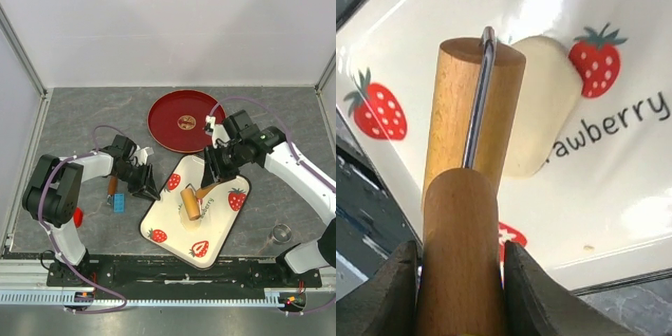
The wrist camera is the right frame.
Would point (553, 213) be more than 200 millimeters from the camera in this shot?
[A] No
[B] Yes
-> B
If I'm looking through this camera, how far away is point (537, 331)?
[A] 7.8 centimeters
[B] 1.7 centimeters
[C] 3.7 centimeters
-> A
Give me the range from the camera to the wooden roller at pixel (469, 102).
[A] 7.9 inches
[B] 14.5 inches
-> A
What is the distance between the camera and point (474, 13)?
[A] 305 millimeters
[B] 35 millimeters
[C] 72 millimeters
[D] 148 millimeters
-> A
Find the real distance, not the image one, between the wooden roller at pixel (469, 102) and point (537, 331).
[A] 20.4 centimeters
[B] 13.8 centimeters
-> B
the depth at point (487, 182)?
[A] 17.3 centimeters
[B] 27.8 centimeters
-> A
